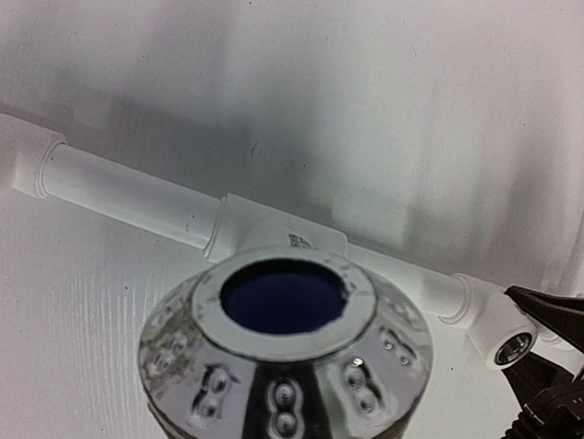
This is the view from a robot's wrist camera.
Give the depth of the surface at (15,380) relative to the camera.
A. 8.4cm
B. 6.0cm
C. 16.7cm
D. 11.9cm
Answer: C. 16.7cm
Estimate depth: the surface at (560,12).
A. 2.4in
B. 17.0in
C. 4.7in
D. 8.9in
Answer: D. 8.9in
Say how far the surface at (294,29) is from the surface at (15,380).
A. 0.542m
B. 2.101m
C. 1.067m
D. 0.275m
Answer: D. 0.275m
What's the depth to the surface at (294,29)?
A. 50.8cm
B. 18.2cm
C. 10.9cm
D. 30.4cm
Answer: B. 18.2cm
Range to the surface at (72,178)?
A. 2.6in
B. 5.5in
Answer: B. 5.5in
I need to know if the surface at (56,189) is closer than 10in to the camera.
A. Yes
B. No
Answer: A. Yes
